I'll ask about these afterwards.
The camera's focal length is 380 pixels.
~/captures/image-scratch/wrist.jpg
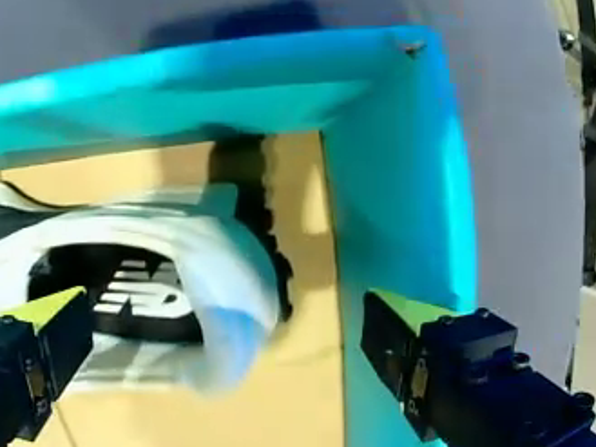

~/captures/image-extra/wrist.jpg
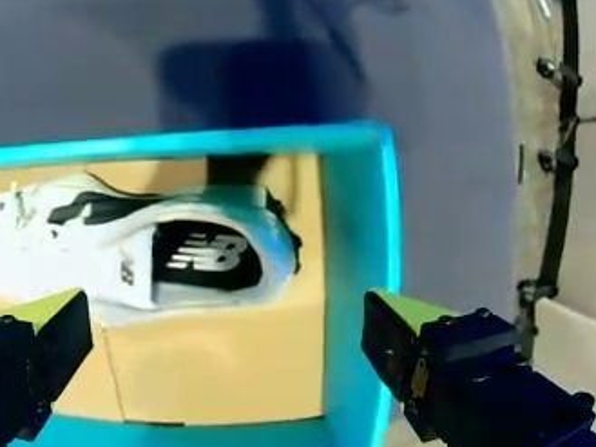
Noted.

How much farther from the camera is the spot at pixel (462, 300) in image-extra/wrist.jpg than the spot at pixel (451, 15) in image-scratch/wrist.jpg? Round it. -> 0.17 metres
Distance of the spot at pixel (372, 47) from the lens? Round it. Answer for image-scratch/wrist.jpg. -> 0.09 metres
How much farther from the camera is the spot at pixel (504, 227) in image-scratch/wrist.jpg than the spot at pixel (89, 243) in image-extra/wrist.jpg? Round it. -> 0.04 metres
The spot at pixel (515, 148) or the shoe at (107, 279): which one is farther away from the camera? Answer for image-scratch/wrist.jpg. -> the spot at pixel (515, 148)
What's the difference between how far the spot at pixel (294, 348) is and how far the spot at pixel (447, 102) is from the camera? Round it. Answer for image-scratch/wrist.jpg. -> 0.15 metres
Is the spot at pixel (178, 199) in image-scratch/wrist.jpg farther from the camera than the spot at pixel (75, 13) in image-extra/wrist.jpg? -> no
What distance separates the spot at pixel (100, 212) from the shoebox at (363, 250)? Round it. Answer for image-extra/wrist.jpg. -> 0.18 metres
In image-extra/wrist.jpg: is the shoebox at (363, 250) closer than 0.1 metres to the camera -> no
